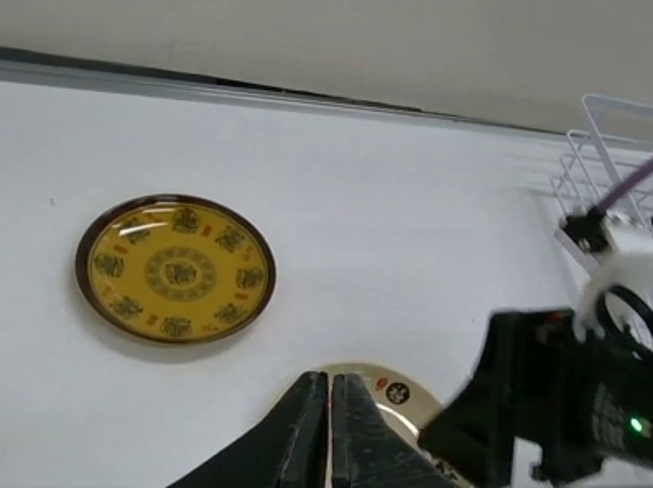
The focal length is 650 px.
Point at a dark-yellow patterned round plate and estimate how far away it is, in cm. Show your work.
Pixel: (171, 267)
Endpoints: (76, 269), (275, 269)
Apparent size = 275 - 76 = 199 px
Actual size ≈ 14.4 cm
Distance = focal length · actual size / apparent size = 650 · 14.4 / 199 = 47.0 cm
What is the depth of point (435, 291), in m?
0.563
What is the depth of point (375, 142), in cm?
67.2
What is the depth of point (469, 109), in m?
0.768
